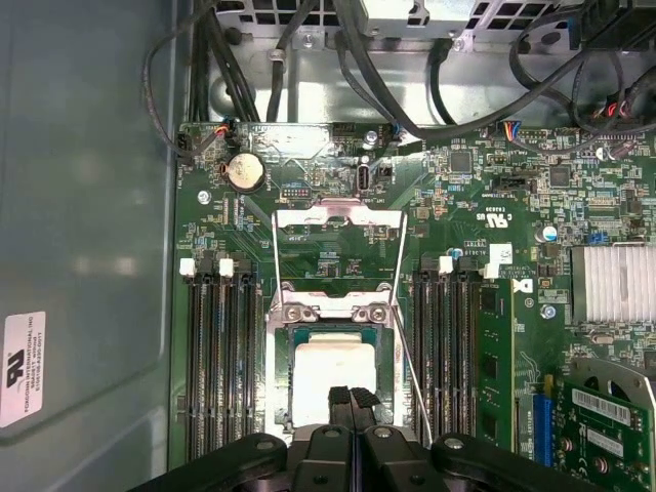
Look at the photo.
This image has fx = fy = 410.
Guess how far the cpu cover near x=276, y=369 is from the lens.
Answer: Close to 223 mm.
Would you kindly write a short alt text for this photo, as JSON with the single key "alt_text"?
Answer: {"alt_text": "Overhead view of an open computer chassis with a green motherboard, memory slots and cables, and a black gripper at the bottom edge"}
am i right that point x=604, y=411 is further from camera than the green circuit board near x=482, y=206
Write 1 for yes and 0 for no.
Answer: 0
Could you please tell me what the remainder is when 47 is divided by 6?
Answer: The remainder is 5
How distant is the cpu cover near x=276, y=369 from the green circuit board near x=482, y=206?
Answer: Roughly 148 mm.
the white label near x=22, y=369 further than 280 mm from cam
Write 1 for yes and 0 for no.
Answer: 0
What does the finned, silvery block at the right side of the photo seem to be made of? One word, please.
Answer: Metal
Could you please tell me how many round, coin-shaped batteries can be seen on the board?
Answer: Just one
